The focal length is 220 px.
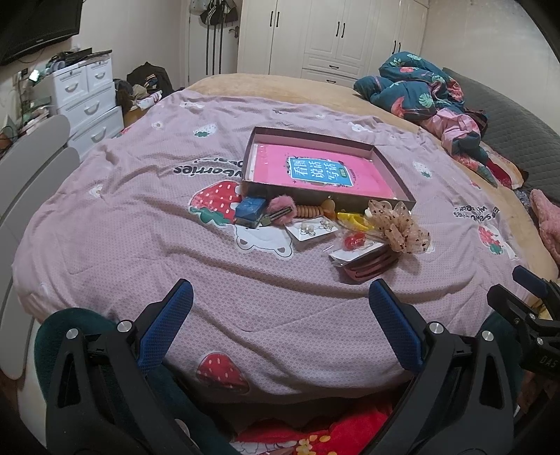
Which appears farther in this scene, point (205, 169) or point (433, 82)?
point (433, 82)

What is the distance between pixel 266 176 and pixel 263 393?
329 mm

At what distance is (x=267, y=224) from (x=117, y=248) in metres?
0.21

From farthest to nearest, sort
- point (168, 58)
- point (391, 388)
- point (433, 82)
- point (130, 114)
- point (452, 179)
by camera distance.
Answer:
point (168, 58) → point (130, 114) → point (433, 82) → point (452, 179) → point (391, 388)

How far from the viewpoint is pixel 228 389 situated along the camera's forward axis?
16.4cm

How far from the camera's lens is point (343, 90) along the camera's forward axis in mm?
1370

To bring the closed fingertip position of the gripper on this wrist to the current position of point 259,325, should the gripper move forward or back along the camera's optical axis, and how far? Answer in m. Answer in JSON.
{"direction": "forward", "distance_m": 0.065}

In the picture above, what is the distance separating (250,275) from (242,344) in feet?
0.26

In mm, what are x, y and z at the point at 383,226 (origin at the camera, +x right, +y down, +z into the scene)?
(145, 5, 278)

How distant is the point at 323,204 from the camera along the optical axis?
0.32 meters

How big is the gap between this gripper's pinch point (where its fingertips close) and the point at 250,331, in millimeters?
97

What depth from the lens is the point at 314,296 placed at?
22.6 cm

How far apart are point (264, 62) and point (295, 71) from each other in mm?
409

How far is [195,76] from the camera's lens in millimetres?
2617

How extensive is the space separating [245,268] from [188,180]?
206 millimetres

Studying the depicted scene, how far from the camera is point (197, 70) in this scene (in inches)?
100.21

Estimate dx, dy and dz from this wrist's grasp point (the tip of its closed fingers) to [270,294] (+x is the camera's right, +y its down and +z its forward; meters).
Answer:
(-0.010, 0.041, 0.091)

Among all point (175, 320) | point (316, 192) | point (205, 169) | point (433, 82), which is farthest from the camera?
point (433, 82)

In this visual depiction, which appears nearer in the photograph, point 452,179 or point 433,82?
point 452,179

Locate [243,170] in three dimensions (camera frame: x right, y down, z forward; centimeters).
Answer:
(-5.6, -8.1, 32.1)

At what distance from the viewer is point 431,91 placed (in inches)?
35.28

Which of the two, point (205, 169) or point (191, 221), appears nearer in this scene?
point (191, 221)

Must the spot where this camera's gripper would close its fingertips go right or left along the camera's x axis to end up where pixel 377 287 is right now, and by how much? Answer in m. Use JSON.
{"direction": "right", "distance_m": 0.052}

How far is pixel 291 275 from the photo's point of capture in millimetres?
242

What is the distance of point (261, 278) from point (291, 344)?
79 mm

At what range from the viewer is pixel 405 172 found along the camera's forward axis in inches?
18.26

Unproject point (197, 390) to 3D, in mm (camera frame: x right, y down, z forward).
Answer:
(-86, 176, 163)
